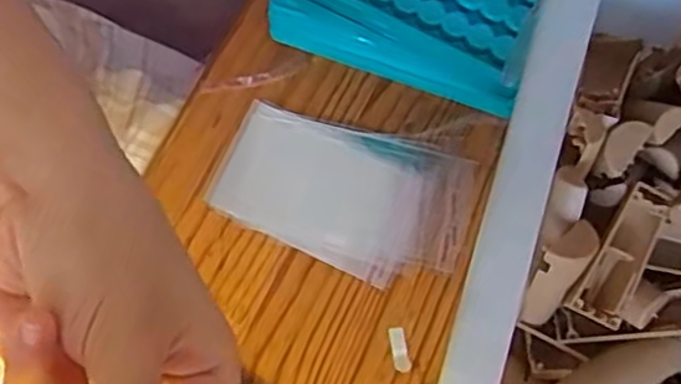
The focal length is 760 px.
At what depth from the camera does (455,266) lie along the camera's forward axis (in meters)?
0.384

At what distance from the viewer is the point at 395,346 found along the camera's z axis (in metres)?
0.371

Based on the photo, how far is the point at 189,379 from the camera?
20.9cm

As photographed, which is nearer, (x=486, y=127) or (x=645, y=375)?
(x=645, y=375)

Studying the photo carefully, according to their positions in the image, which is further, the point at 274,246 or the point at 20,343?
the point at 274,246

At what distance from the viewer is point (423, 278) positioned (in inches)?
14.96

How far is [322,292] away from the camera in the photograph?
37.3 centimetres

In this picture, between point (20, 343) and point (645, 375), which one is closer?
point (20, 343)

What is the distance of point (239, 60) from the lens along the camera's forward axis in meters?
0.392

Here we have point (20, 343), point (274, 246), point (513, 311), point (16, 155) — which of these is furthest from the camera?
point (274, 246)

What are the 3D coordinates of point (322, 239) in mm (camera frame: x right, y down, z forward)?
(-9, 24, 378)

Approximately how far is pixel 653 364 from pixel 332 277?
0.147 metres

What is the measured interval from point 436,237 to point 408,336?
1.99 inches

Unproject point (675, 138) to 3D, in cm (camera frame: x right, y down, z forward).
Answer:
(11.7, -1.9, 28.2)

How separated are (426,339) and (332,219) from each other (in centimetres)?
7.4

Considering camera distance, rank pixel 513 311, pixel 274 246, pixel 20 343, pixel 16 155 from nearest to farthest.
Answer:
pixel 20 343, pixel 16 155, pixel 513 311, pixel 274 246

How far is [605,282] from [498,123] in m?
0.140

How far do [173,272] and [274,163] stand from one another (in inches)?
7.04

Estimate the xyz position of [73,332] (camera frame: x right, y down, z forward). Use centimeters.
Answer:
(-6.8, 3.6, 18.8)

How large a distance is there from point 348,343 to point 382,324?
0.019 m

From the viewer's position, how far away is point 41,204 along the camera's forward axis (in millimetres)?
204

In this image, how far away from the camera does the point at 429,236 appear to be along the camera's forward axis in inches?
15.12

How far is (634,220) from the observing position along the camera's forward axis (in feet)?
0.918
